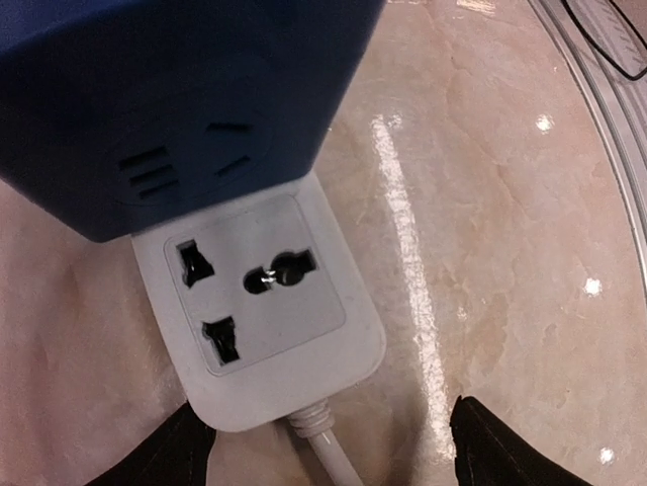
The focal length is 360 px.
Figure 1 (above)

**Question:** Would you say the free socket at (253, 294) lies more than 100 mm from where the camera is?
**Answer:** nope

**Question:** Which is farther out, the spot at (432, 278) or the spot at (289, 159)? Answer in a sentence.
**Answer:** It's the spot at (432, 278).

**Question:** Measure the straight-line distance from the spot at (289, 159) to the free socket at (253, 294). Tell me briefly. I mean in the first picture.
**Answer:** About 30 mm apart.

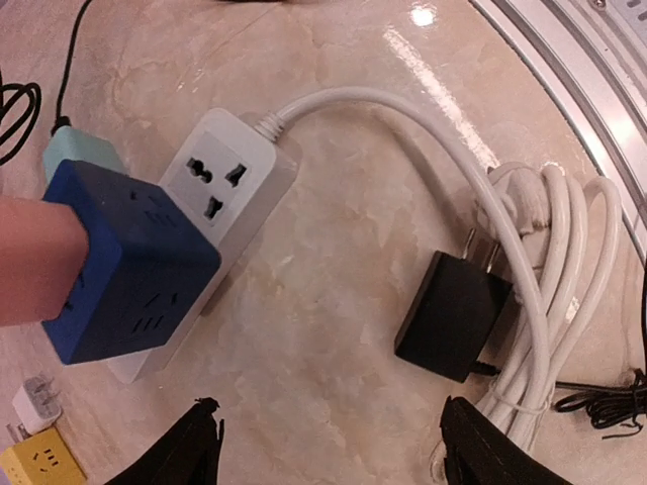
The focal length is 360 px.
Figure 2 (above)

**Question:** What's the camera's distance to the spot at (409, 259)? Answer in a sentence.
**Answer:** It's roughly 168 mm from the lens.

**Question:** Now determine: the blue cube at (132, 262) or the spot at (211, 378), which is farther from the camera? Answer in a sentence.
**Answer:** The spot at (211, 378) is more distant.

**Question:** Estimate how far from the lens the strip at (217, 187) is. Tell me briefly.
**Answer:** About 158 mm from the camera.

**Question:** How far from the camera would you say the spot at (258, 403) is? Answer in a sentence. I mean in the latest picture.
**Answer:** The depth is 186 mm.

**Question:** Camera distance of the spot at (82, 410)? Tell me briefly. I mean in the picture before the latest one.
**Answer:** Roughly 91 mm.

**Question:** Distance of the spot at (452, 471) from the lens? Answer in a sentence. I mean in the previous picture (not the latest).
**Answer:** Its depth is about 103 mm.

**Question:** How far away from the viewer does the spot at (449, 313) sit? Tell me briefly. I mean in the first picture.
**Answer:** Approximately 116 mm.

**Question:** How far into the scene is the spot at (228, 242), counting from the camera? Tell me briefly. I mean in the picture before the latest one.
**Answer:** Looks like 79 mm.

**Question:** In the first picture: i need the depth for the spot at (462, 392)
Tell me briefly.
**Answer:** Roughly 110 mm from the viewpoint.

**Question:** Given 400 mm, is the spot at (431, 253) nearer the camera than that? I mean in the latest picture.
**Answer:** yep

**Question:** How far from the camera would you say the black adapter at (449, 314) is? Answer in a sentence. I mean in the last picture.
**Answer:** I'd say 139 mm.

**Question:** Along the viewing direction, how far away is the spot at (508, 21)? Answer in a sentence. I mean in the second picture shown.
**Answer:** I'd say 154 mm.

